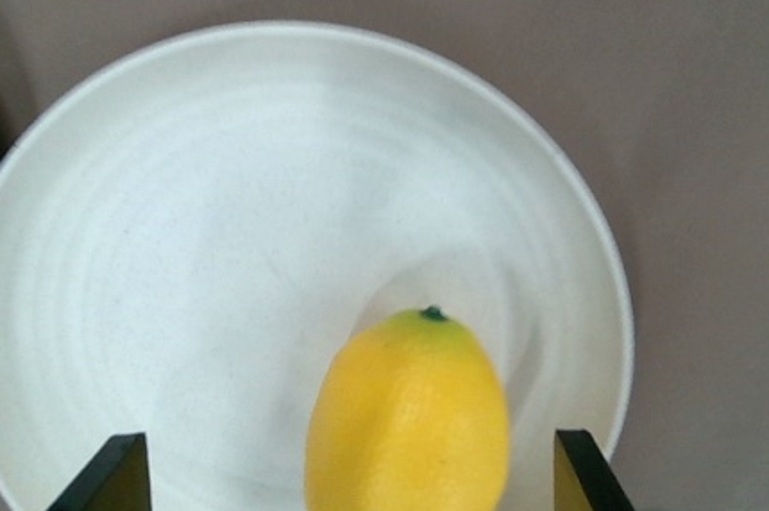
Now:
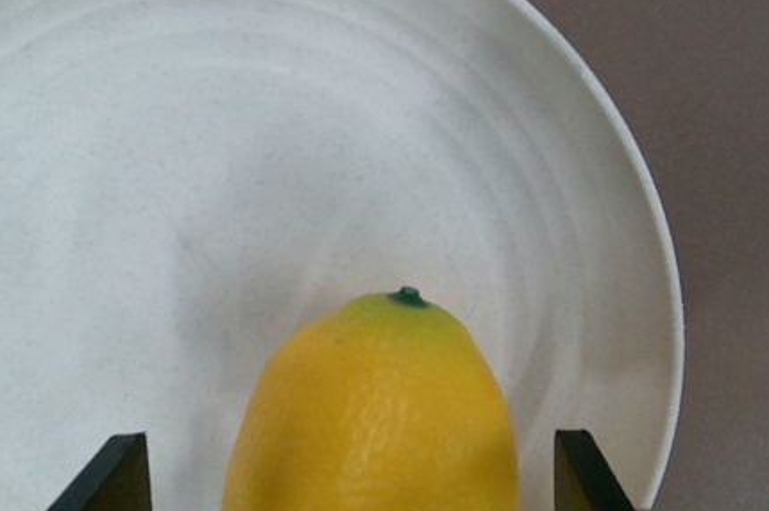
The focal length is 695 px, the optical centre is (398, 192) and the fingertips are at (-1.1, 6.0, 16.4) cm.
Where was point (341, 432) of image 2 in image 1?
[388, 407]
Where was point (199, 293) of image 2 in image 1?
[283, 304]
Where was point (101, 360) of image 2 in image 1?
[213, 349]
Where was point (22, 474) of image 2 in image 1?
[158, 429]
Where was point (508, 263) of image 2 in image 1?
[508, 282]
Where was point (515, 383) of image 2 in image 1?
[514, 368]
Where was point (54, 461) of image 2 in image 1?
[180, 421]
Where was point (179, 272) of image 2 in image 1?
[269, 289]
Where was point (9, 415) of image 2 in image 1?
[149, 387]
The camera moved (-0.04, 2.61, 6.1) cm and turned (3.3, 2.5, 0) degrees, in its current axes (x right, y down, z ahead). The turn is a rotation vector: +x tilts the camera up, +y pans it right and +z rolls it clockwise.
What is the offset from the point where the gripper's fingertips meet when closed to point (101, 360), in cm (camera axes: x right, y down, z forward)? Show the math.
Match in image 1: (213, 349)
Lens distortion: small
Without the rotation = (213, 349) rotated by (-3.3, -2.5, 0) degrees = (177, 394)
Disparity in x = 177 - 101 = 76 px
Pixels from centre = 177 - 398 = -221 px
Depth = (focal length · move right - pixels from centre · move ahead) / disparity = (695 · (-0.04) - (-221) · 6.1) / 76 = (-27.8 - (-1348.1)) / 76 = 1320.3 / 76 = 17.4 cm
Right of the camera = (x - centre x) · depth / focal length = (101 - 398) · 17.4 / 695 = -7.4 cm
Down from the camera = (y - centre y) · depth / focal length = (360 - 192) · 17.4 / 695 = 4.2 cm
From the fingertips = (right, down, depth) - fingertips = (-7.4, 4.2, 17.4) - (-1.1, 6.0, 16.4) = (-6.3, -1.8, 1.0) cm
Is that point where the fingertips would close? no
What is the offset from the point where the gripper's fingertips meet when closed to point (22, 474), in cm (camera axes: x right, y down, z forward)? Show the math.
Match in image 1: (158, 429)
Lens distortion: small
Without the rotation = (158, 429) rotated by (-3.3, -2.5, 0) degrees = (118, 479)
Disparity in x = 118 - 22 = 96 px
Pixels from centre = 118 - 398 = -280 px
Depth = (focal length · move right - pixels from centre · move ahead) / disparity = (695 · (-0.04) - (-280) · 6.1) / 96 = (-27.8 - (-1708)) / 96 = 1680.2 / 96 = 17.5 cm
Right of the camera ≈ -9.6 cm
Down from the camera ≈ 7.2 cm
From the fingertips = (right, down, depth) - fingertips = (-9.6, 7.2, 17.5) - (-1.1, 6.0, 16.4) = (-8.5, 1.2, 1.1) cm
Is that point where the fingertips would close? no
